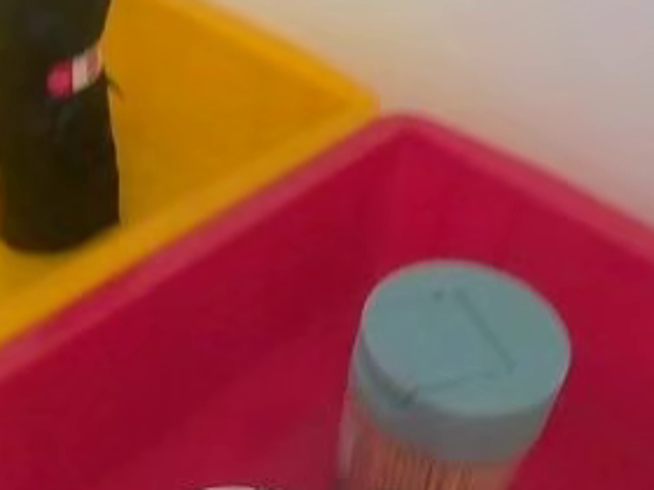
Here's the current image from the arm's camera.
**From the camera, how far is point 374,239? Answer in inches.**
The camera is 12.4 in from point 374,239.

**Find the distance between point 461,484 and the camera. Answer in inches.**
I'd estimate 8.0 in.

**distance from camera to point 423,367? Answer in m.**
Looks like 0.185 m.

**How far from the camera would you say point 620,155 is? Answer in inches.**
It's 12.4 in away.

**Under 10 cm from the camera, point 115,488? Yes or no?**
no

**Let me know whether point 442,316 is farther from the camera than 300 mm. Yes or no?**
no

